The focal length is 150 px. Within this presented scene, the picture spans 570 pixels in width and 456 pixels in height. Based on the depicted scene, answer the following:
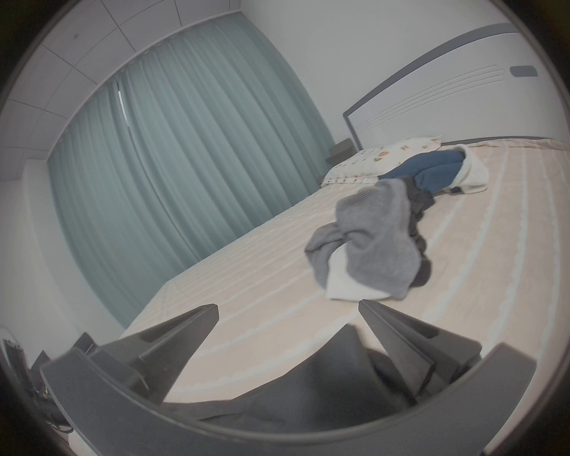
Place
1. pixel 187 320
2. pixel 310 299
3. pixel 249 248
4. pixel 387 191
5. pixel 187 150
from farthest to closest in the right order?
pixel 187 150 > pixel 249 248 > pixel 310 299 > pixel 387 191 > pixel 187 320

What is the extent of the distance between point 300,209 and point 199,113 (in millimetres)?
1242

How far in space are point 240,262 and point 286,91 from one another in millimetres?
1598

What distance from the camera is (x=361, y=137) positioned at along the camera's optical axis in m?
1.011

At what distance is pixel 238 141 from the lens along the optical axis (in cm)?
118.6

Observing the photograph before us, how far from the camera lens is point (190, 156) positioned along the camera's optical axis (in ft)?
3.654

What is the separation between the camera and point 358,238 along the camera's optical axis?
0.194 meters

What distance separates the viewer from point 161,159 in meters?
1.050

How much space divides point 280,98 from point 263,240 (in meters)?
1.385

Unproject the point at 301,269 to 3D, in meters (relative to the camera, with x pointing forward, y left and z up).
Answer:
(0.344, -0.039, -0.094)

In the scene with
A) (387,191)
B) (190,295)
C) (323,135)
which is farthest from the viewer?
(323,135)

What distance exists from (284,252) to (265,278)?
0.114 m

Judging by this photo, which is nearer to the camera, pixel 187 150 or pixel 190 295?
pixel 190 295

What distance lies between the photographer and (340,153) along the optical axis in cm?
125.4

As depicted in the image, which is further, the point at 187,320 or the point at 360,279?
the point at 360,279

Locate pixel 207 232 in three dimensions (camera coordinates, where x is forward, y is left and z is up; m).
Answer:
(1.265, 0.675, -0.031)

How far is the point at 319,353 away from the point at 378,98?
1.184m

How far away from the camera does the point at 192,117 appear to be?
104.3 cm

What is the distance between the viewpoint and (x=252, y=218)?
1335mm

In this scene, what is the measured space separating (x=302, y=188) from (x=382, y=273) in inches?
51.59

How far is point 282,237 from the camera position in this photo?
602 millimetres

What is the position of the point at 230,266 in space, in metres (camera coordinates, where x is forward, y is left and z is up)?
(0.609, 0.223, -0.157)
